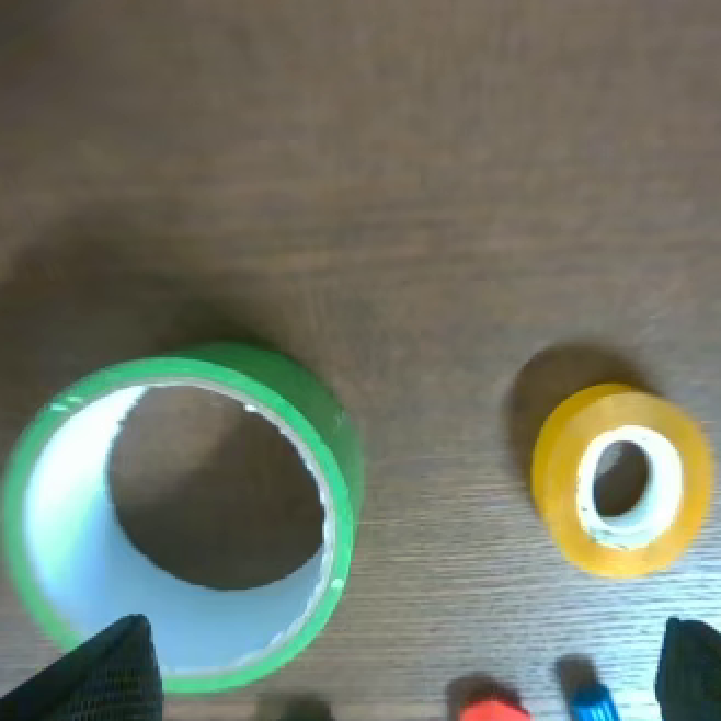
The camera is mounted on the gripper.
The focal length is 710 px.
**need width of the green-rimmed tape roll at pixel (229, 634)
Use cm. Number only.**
8.9

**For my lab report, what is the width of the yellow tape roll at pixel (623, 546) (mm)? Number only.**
55

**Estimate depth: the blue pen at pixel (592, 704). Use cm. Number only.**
23.1

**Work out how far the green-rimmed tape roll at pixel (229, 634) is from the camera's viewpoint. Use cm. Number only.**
20.4

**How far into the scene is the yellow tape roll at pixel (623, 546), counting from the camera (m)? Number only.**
0.217

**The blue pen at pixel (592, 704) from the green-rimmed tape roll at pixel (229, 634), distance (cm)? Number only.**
11.9

